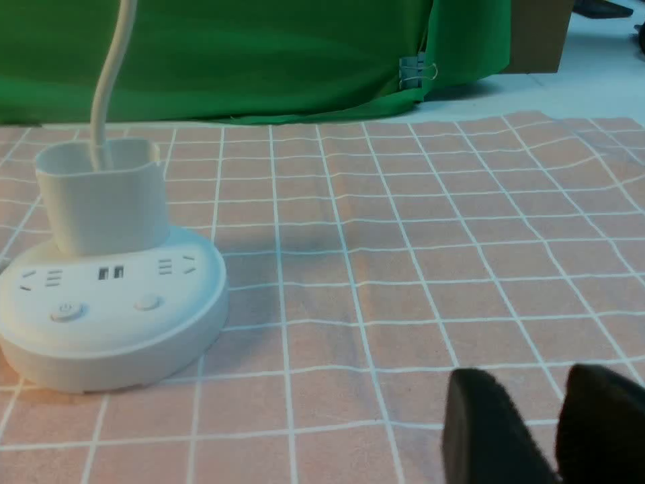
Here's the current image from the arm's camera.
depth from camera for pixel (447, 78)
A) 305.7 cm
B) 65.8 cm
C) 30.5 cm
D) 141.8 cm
B
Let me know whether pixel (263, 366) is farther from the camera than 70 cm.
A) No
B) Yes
A
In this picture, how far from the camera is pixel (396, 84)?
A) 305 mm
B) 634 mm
B
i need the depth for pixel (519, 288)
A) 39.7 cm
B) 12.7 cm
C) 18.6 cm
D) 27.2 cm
A
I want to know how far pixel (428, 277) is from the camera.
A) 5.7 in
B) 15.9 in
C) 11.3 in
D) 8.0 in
B
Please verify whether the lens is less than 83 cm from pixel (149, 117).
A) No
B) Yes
B
